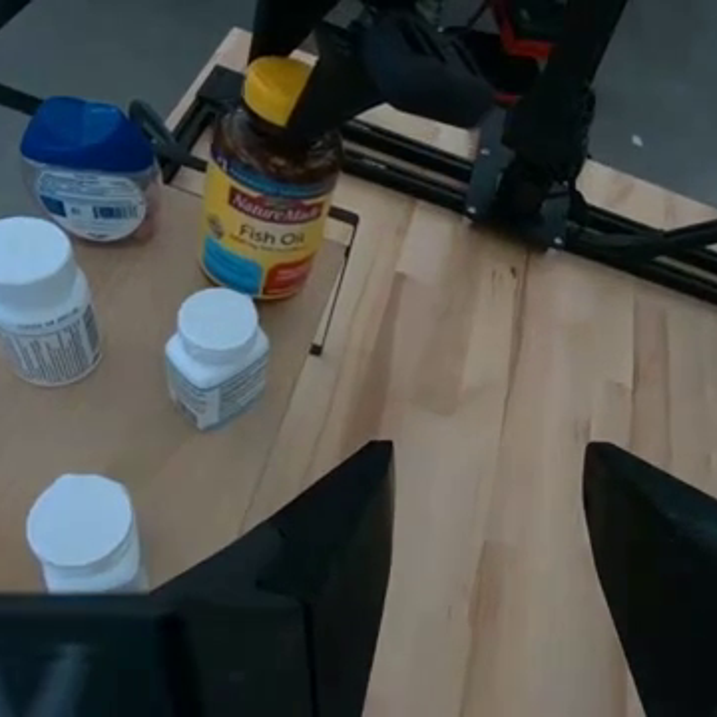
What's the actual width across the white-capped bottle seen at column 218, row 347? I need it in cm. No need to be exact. 5 cm
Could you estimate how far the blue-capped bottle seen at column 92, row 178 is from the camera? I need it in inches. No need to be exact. 15 in
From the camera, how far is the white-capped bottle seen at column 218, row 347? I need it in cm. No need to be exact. 32 cm
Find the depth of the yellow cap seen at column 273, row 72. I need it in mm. 327 mm
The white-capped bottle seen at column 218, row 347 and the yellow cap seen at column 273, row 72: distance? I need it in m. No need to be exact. 0.14 m
